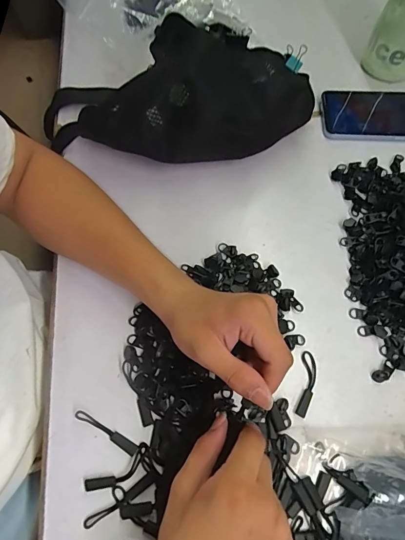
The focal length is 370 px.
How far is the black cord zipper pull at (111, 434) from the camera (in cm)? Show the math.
Edges: (77, 411), (136, 452)
True span ≈ 6.1 cm
Apparent span = √((136 - 77)² + (452 - 411)²) = 72 px
Depth = focal length · true span / apparent span = 370 · 6.1 / 72 = 31.3 cm
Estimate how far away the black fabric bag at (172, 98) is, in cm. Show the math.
Edges: (55, 91), (311, 115)
True span ≈ 28.0 cm
Apparent span = √((311 - 55)² + (115 - 91)²) = 257 px
Depth = focal length · true span / apparent span = 370 · 28.0 / 257 = 40.3 cm
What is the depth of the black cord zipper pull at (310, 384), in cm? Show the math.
Edges: (310, 352), (302, 418)
True span ≈ 6.0 cm
Apparent span = √((310 - 302)² + (418 - 352)²) = 66 px
Depth = focal length · true span / apparent span = 370 · 6.0 / 66 = 33.6 cm
